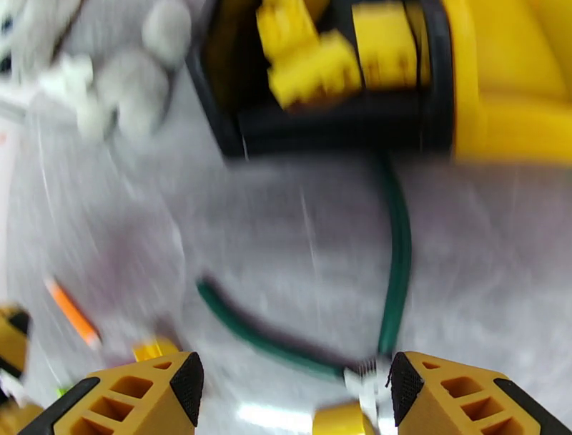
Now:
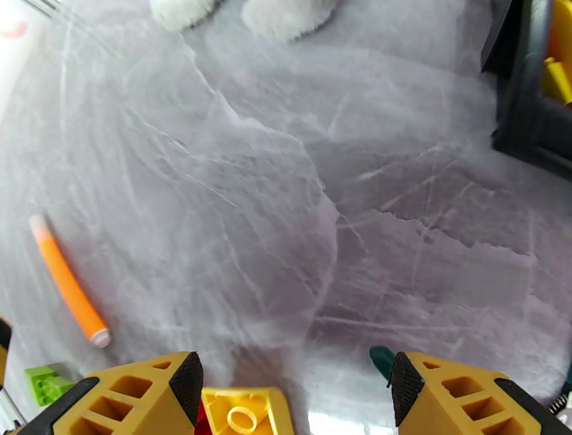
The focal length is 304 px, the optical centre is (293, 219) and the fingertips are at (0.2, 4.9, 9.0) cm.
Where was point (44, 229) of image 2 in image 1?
[56, 287]
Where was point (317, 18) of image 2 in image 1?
[155, 115]
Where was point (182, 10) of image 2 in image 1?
[94, 126]
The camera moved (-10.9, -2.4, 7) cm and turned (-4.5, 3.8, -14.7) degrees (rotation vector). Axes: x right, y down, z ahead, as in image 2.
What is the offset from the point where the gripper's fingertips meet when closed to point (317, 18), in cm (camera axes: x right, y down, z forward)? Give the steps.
In image 1: (155, 115)
Lens distortion: too large to triangulate
Estimated depth ≈ 12.6 cm
Right of the camera ≈ 1.2 cm
Down from the camera ≈ -10.1 cm
From the fingertips = (right, down, depth) - fingertips = (1.2, -10.1, 12.6) - (0.2, 4.9, 9.0) = (1.0, -15.0, 3.6) cm
Between the fingers? no
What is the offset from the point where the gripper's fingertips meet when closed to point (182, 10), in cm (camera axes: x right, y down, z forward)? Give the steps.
In image 1: (94, 126)
Lens distortion: too large to triangulate
Estimated depth ≈ 14.7 cm
Right of the camera ≈ -7.1 cm
Down from the camera ≈ -13.4 cm
From the fingertips = (right, down, depth) - fingertips = (-7.1, -13.4, 14.7) - (0.2, 4.9, 9.0) = (-7.3, -18.3, 5.7) cm
Between the fingers? no
